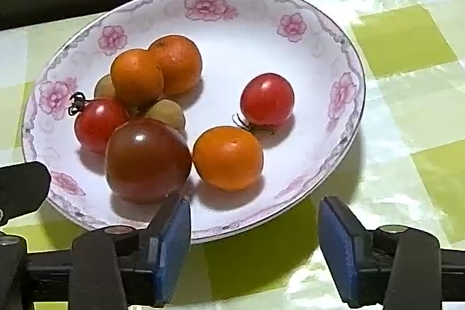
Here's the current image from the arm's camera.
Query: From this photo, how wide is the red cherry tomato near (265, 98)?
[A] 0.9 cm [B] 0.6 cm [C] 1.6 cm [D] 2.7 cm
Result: [D]
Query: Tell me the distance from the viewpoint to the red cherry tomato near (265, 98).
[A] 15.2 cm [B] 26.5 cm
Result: [B]
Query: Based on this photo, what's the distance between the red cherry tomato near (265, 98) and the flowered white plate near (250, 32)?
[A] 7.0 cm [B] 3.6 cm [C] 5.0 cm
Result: [A]
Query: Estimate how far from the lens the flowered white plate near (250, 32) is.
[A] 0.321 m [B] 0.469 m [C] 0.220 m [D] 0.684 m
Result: [A]
